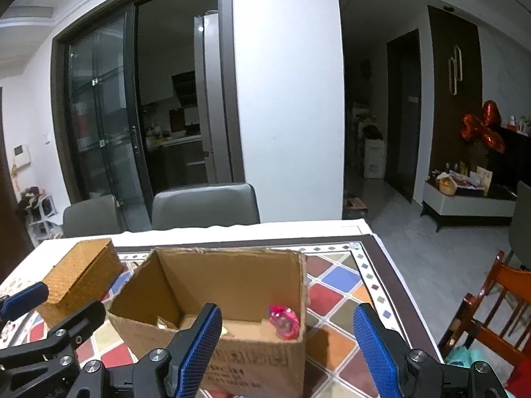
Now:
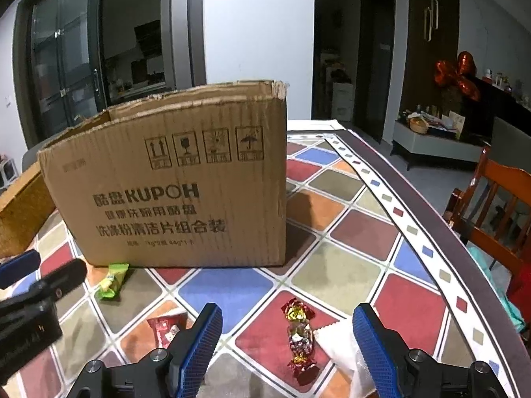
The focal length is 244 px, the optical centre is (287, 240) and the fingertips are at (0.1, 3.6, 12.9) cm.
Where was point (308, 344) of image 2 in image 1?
out of view
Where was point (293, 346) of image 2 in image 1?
out of view
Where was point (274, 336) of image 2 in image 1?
out of view
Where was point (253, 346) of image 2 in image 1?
out of view
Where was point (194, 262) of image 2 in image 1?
[238, 393]
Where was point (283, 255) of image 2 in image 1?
[301, 392]
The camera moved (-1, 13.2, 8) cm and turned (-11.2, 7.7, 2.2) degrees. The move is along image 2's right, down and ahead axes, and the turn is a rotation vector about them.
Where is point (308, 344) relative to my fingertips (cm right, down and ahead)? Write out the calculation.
Same point in image 1: out of view, so can't triangulate
Depth by eye ≈ 15.8 cm
Right of the camera ≈ 1.5 cm
Down from the camera ≈ 7.2 cm
From the fingertips = (right, down, depth) - fingertips = (1.5, 7.2, 15.8) - (0.1, 3.6, 12.9) = (1.4, 3.6, 2.9) cm
Between the fingers? no
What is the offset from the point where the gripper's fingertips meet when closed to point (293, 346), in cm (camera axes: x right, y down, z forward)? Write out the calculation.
Same point in image 1: out of view, so can't triangulate
Depth by eye ≈ 15.8 cm
Right of the camera ≈ 0.4 cm
Down from the camera ≈ 7.3 cm
From the fingertips = (right, down, depth) - fingertips = (0.4, 7.3, 15.8) - (0.1, 3.6, 12.9) = (0.3, 3.7, 2.9) cm
Between the fingers? no
